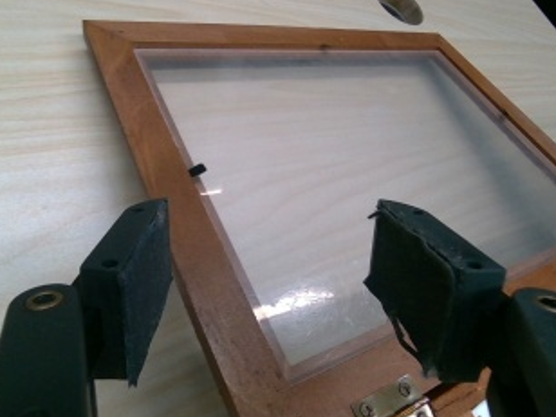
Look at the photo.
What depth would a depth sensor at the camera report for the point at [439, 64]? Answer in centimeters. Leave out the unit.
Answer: 29.2
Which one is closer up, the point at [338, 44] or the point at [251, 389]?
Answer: point at [251, 389]
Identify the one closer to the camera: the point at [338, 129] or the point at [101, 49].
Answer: point at [101, 49]
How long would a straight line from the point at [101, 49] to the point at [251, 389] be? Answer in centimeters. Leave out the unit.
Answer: 15.2
